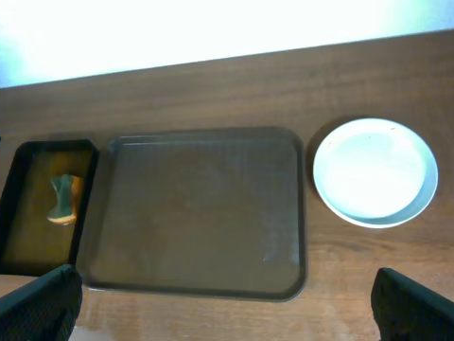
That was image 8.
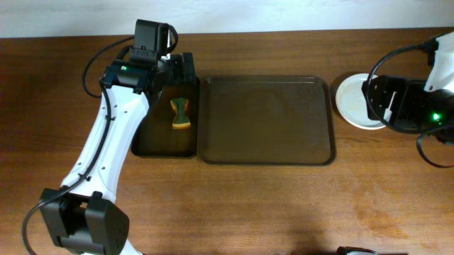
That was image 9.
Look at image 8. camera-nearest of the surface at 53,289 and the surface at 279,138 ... The surface at 53,289
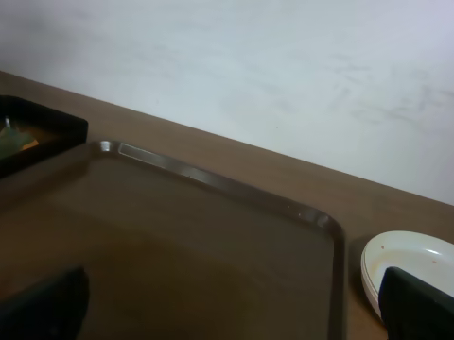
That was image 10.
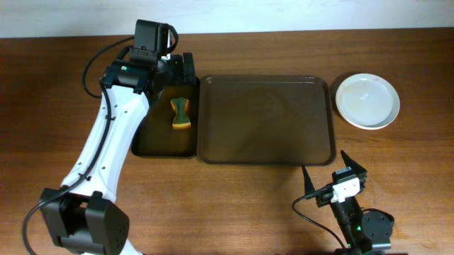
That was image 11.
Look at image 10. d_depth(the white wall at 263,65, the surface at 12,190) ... 20.1 cm
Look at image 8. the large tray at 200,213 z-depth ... 56.3 cm
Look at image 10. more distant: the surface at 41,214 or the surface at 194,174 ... The surface at 194,174
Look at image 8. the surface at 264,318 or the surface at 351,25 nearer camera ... The surface at 264,318
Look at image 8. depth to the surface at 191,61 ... 70.4 cm
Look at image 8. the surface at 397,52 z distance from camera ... 61.5 cm
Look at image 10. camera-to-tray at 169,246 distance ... 34.8 cm
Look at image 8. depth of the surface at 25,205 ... 64.3 cm
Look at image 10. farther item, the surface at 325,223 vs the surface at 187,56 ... The surface at 187,56
